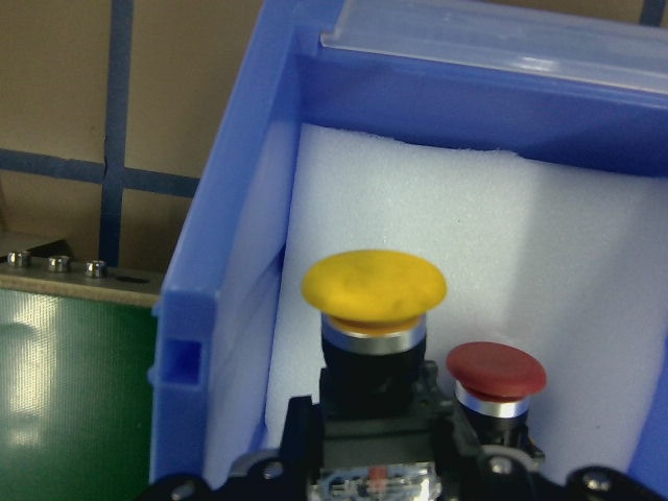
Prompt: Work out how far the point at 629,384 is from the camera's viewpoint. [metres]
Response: 0.227

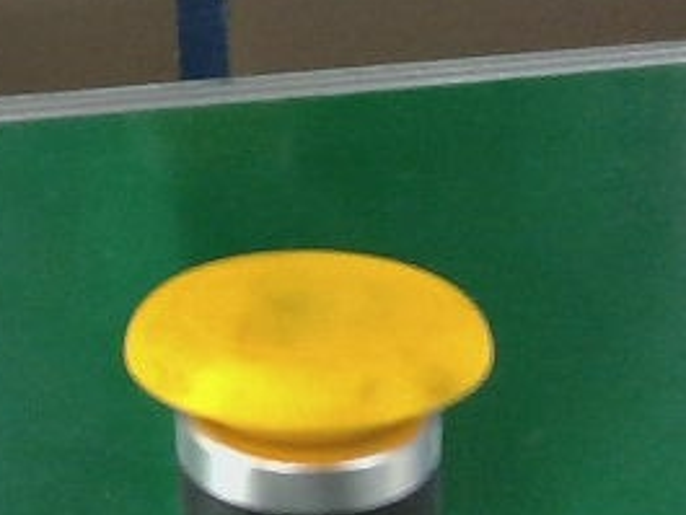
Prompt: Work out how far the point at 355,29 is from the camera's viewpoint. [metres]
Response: 0.240

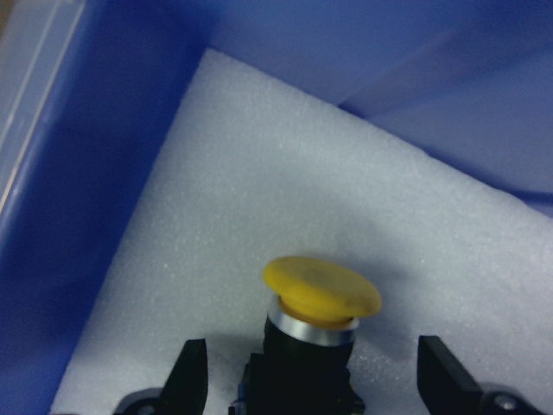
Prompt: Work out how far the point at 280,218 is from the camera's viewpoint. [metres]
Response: 0.162

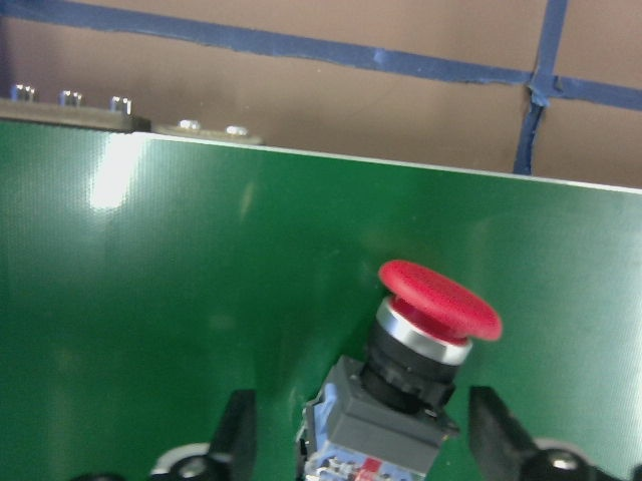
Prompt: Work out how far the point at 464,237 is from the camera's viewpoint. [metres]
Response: 0.167

